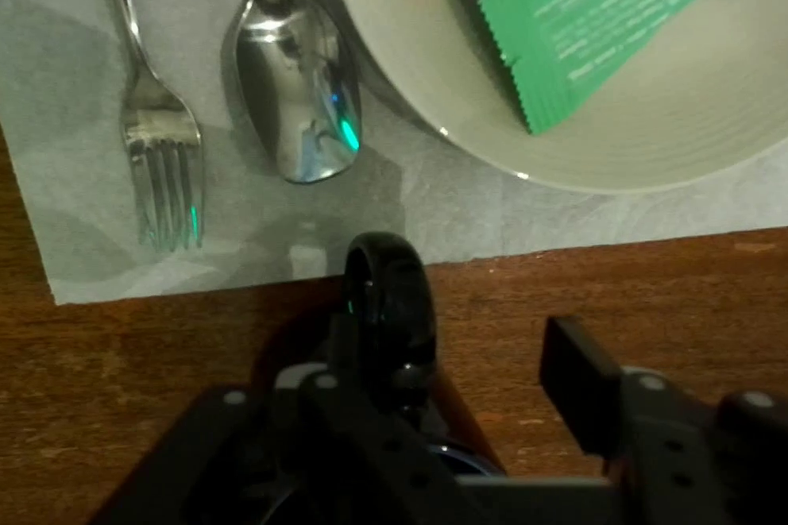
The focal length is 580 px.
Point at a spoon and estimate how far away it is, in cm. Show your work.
Location: (292, 54)
Edges: (244, 98), (356, 75)
Apparent size = sqrt((356 - 244)**2 + (98 - 75)**2) = 114 px
True size ~ 3.7 cm
Distance = focal length * true size / apparent size = 580 * 3.7 / 114 = 18.8 cm
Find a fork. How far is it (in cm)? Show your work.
Location: (158, 120)
Edges: (122, 129), (194, 118)
Apparent size = sqrt((194 - 122)**2 + (129 - 118)**2) = 73 px
True size ~ 2.4 cm
Distance = focal length * true size / apparent size = 580 * 2.4 / 73 = 19.1 cm
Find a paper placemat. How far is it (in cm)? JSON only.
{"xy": [419, 191], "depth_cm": 22.2}
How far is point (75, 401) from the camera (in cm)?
23.8
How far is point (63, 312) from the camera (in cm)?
22.4
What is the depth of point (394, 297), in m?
0.16
